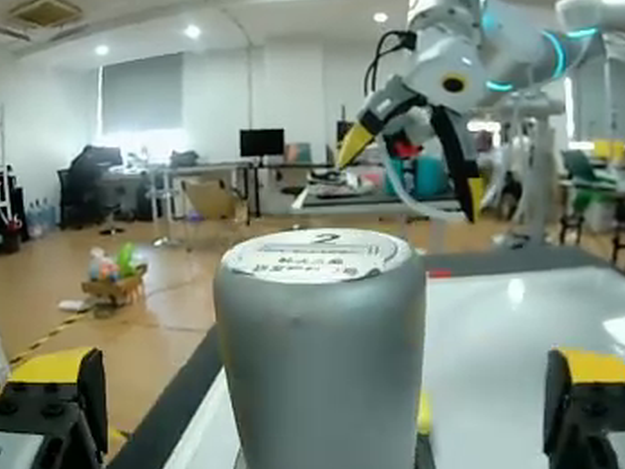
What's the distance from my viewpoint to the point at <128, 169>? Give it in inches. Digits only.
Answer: 184.9
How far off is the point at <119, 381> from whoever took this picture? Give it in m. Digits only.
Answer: 1.521
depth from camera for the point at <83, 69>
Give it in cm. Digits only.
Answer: 463.1
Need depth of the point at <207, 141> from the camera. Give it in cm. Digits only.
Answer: 488.9
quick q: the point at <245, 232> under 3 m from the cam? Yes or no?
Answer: no
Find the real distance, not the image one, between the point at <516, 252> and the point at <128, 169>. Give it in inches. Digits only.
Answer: 198.1
